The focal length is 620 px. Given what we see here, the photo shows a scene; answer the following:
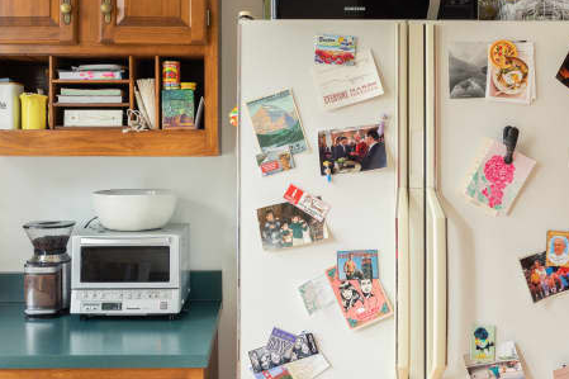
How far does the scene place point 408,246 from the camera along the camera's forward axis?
1.52m

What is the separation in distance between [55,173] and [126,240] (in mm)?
484

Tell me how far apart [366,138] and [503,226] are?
0.41 metres

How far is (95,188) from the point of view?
2.24m

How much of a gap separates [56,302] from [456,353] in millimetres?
1271

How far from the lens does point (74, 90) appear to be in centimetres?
196

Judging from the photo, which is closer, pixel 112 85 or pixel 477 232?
pixel 477 232

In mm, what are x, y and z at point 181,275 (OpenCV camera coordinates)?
(-337, 280, 2034)

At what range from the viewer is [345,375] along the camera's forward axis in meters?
1.56

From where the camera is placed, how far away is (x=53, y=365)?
1.66m

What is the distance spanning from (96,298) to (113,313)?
0.23ft

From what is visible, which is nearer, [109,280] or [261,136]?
[261,136]

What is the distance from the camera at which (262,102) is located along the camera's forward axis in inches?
60.2

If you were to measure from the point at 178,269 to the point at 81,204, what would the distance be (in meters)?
0.52

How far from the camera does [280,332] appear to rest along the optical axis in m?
1.56

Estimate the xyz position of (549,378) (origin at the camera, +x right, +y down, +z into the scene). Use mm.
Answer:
(653, 464, 1568)

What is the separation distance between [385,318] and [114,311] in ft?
2.96

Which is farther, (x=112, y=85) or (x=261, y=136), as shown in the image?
(x=112, y=85)

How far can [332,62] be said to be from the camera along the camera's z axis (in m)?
1.52

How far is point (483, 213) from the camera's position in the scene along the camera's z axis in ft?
5.09

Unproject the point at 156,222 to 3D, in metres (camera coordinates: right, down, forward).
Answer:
(-0.43, 0.11, 2.06)
